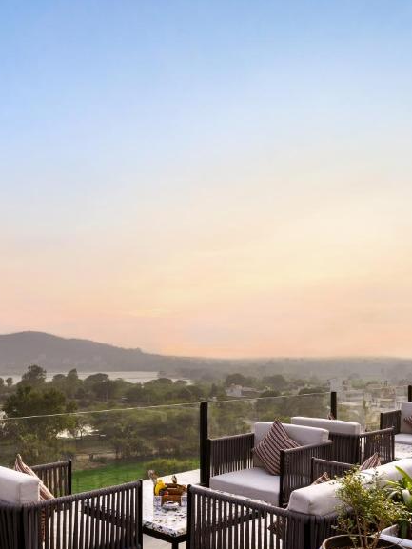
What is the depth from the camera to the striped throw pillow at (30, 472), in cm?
382.4
